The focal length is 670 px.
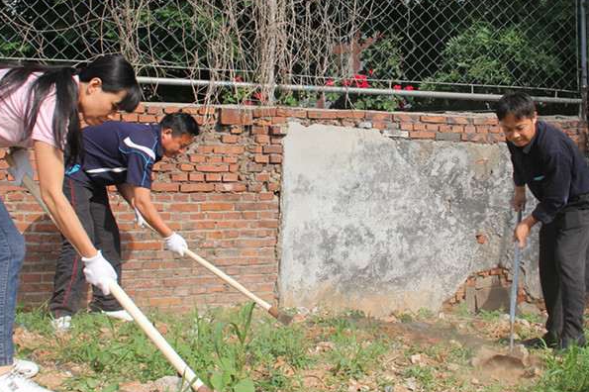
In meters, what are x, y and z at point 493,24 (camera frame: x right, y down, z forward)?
(1.74, -1.50, 5.72)

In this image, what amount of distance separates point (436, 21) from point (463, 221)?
1.71m

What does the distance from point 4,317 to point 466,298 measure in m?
3.60

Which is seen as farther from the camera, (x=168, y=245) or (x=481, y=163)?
(x=481, y=163)

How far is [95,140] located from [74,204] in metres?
0.41

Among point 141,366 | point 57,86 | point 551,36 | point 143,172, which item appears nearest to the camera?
point 57,86

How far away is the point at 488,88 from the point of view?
5.76 m

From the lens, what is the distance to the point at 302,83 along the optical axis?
507 cm

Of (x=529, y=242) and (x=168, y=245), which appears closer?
(x=168, y=245)

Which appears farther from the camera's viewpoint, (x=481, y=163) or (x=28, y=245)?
(x=481, y=163)

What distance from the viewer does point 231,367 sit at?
3.01 meters

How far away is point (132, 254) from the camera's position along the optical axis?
4634 mm

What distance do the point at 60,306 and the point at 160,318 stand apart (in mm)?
638

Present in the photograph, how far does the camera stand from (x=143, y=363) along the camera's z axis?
3389 millimetres

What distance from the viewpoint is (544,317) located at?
5.30m

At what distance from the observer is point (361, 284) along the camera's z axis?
5.12m

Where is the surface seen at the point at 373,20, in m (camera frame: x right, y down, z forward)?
(0.66, -1.46, 5.46)

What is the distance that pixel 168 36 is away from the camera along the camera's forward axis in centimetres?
497

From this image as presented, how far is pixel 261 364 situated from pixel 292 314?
4.59 ft

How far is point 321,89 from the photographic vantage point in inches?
198

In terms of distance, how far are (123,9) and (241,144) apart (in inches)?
50.4

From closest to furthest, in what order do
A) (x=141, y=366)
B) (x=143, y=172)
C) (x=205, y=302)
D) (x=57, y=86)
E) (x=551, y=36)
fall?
1. (x=57, y=86)
2. (x=141, y=366)
3. (x=143, y=172)
4. (x=205, y=302)
5. (x=551, y=36)

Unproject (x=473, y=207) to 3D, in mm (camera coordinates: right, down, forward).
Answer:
(1429, 88, 5333)
